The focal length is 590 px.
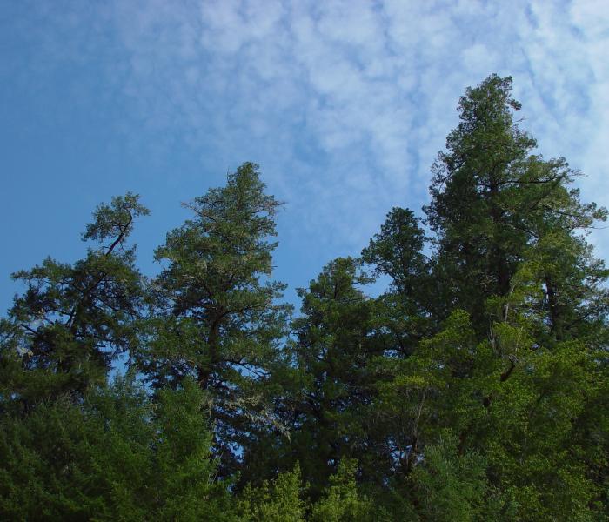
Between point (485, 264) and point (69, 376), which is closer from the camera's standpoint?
point (69, 376)

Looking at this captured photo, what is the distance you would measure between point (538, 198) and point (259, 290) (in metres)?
11.3

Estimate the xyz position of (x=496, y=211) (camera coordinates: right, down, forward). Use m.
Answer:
(7.59, -1.94, 23.53)

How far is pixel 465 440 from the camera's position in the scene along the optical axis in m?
15.5

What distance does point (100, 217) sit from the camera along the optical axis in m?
22.1

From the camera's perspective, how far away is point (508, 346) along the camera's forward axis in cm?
1559

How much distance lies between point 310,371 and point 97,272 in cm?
843

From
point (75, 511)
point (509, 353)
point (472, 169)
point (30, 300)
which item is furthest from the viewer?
point (472, 169)

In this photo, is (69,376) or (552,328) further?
(552,328)

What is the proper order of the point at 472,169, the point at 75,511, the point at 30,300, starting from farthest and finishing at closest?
the point at 472,169 → the point at 30,300 → the point at 75,511

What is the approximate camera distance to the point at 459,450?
15664mm

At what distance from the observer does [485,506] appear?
532 inches

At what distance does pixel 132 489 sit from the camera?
1117 cm

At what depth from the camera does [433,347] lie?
16.9 m

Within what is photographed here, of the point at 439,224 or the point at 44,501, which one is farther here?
the point at 439,224

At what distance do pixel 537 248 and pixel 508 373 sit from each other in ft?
21.3

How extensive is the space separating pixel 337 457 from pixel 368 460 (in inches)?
74.5

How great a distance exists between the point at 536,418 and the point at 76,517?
11360 millimetres

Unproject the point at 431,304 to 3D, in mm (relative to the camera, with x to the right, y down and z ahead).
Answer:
(4975, 1727, 23375)

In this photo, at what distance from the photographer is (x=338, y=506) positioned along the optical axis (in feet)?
43.6

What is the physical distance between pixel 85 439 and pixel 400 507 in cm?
732

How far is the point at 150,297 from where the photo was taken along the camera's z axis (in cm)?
2098

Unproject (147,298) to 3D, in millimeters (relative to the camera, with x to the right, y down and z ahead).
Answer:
(-5549, 1337, 21016)
